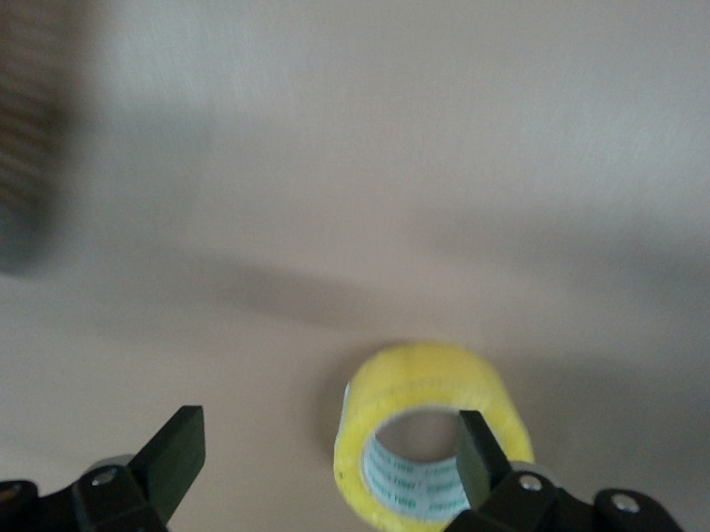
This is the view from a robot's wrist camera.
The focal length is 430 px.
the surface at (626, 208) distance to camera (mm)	236
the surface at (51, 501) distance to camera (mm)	105
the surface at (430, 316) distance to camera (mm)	261
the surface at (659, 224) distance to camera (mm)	236
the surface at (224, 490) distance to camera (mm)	309
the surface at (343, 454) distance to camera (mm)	237
